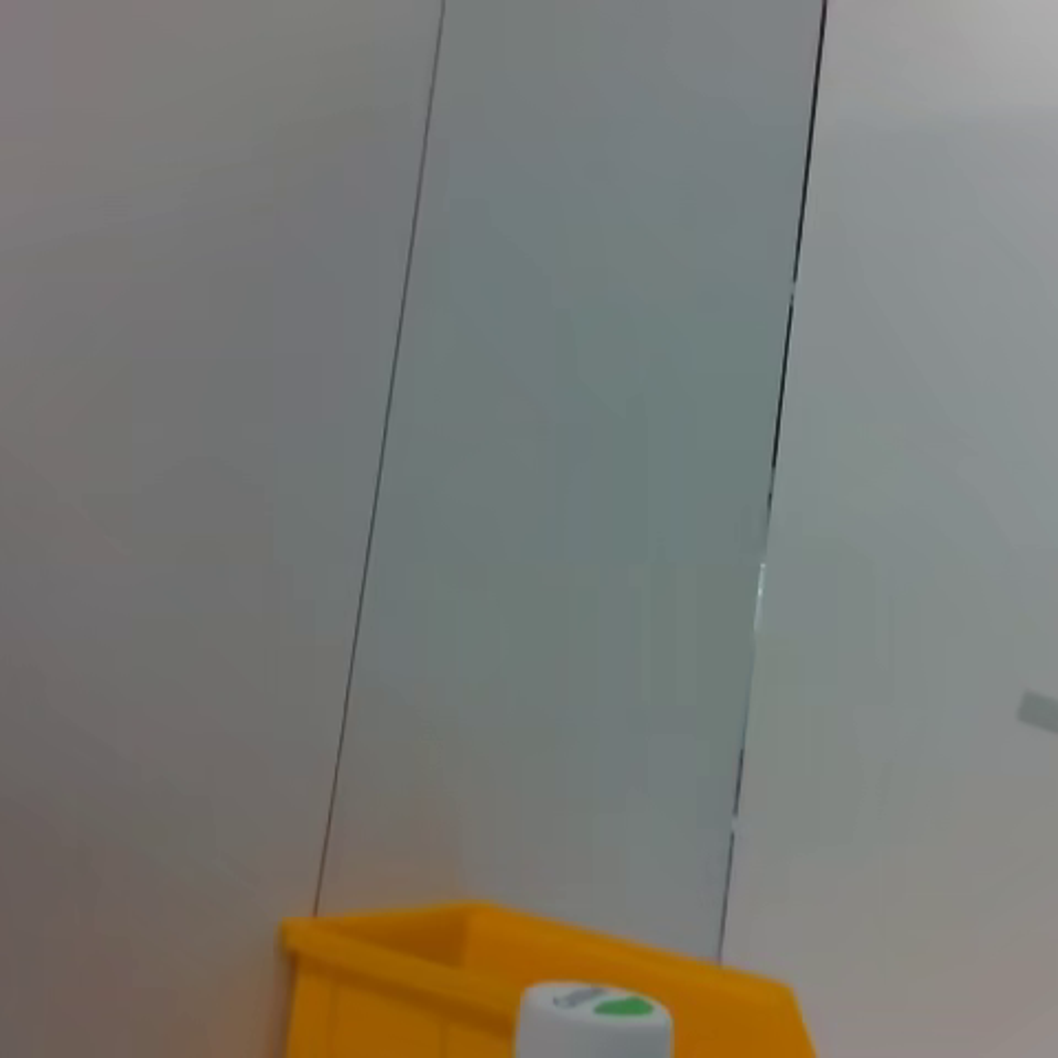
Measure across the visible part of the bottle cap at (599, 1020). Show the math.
Physical size ≈ 3.1 cm
Edge pixels: (519, 1020), (671, 1020)
Size in pixels = 671 - 519 = 152 px
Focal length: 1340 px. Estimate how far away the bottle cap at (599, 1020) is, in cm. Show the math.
Distance from the camera = focal length * physical size / size in pixels = 1340 * 3.1 / 152 = 27.3 cm
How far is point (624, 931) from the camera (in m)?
0.840
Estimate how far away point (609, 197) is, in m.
0.785
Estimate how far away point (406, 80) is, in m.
0.630
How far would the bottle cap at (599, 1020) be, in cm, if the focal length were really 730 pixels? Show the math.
Distance from the camera = focal length * physical size / size in pixels = 730 * 3.1 / 152 = 14.9 cm
